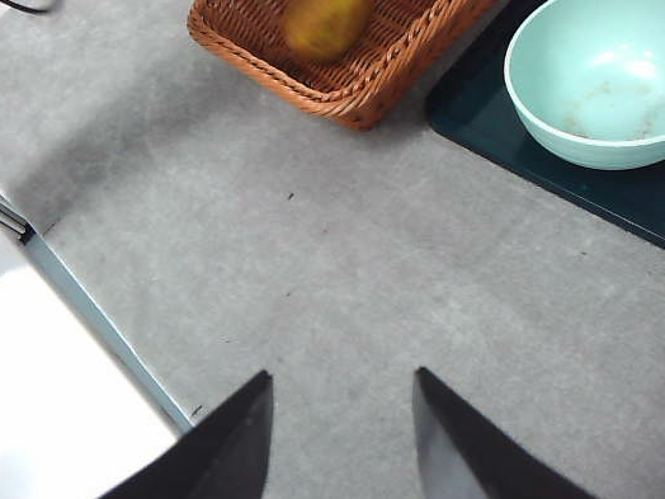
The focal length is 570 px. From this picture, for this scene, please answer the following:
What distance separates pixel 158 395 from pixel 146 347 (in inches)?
1.41

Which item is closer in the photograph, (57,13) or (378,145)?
(378,145)

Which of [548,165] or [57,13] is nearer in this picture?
[548,165]

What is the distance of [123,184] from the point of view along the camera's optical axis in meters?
0.473

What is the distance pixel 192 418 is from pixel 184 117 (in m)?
0.256

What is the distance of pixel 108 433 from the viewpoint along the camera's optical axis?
1.215 ft

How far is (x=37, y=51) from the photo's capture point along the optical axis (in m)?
0.609

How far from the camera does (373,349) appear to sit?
0.339 metres

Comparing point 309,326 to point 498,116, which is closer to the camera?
point 309,326

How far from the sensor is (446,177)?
378mm

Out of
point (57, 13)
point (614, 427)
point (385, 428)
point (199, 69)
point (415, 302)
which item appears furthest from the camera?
point (57, 13)

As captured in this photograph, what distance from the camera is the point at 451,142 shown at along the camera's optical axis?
1.282ft

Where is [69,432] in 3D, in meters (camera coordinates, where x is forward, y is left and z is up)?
(0.380, 0.173, -0.120)

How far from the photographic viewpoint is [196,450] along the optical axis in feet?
0.287

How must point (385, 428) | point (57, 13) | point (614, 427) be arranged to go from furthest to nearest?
point (57, 13)
point (385, 428)
point (614, 427)

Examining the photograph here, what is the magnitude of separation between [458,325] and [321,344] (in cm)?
8.4

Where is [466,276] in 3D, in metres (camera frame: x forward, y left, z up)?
(0.341, -0.080, -0.016)

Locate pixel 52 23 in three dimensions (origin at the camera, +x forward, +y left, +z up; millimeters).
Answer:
(624, 301, 244)

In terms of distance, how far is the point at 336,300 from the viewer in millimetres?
362

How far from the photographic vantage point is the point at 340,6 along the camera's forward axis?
423 mm

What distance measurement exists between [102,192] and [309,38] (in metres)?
0.211

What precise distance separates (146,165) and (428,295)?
0.876 ft

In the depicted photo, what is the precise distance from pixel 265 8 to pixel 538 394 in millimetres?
365
